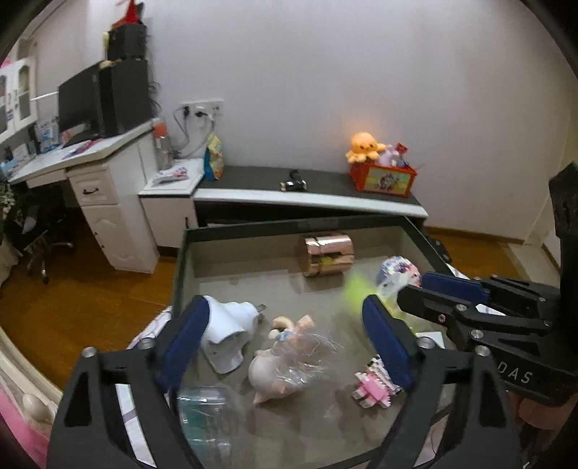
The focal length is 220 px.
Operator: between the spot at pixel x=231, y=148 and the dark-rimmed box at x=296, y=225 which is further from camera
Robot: the spot at pixel x=231, y=148
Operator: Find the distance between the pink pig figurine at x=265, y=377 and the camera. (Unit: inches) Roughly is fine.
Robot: approximately 5 in
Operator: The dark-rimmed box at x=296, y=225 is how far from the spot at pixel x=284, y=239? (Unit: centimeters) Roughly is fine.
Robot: approximately 2 cm
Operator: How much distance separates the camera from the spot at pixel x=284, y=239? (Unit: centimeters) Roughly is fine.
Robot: approximately 25 cm
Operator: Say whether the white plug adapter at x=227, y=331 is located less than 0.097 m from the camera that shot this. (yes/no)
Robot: no
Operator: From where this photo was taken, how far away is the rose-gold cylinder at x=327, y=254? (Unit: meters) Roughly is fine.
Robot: approximately 0.23 m
